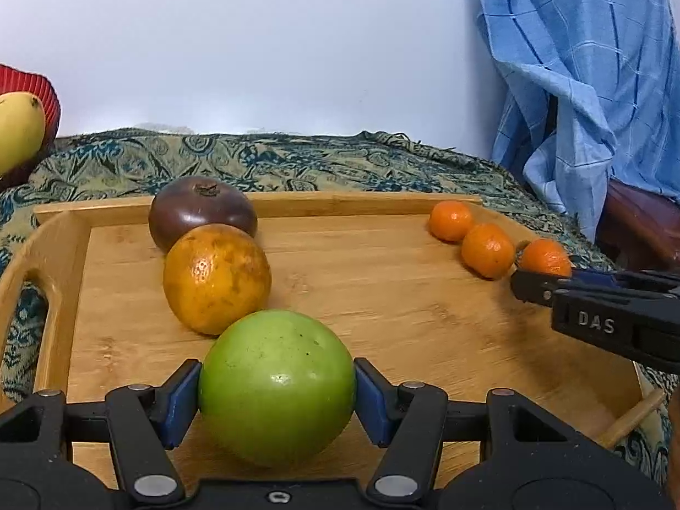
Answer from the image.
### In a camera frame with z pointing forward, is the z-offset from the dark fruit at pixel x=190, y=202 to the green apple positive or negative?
negative

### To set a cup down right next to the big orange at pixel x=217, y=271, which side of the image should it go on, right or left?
left

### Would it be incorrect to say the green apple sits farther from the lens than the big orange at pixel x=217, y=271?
yes

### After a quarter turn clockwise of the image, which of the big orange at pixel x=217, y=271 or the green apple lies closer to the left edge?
the green apple

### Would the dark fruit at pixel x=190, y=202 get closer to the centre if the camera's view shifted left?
yes

